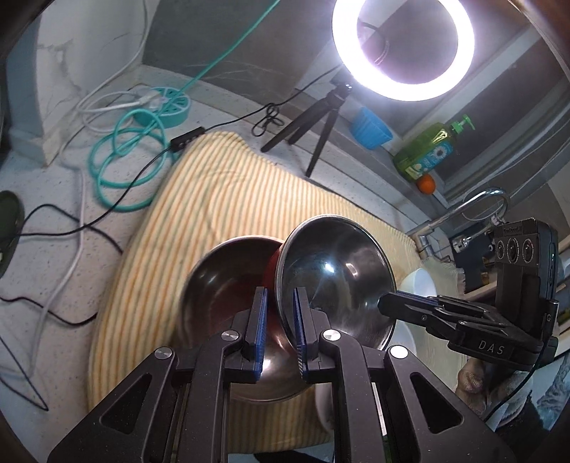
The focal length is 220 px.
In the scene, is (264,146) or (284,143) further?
(284,143)

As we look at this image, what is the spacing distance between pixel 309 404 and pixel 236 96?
0.554m

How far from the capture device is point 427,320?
0.123 meters

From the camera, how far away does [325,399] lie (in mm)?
196

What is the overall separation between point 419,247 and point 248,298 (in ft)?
1.639

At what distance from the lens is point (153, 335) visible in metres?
0.171

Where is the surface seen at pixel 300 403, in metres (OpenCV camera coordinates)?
(0.024, 0.202, 0.208)

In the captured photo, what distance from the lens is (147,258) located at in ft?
0.658

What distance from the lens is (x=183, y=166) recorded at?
262mm

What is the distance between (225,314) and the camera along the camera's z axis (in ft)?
0.563

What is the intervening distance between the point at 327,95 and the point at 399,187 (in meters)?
0.378

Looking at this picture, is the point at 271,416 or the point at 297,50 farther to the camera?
the point at 297,50

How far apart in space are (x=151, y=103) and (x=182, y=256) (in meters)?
0.273

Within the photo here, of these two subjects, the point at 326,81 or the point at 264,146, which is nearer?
the point at 264,146

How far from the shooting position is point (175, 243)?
0.223 m

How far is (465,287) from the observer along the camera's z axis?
58.5cm

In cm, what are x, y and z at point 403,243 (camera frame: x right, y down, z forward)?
(30.5, 1.6, 48.5)
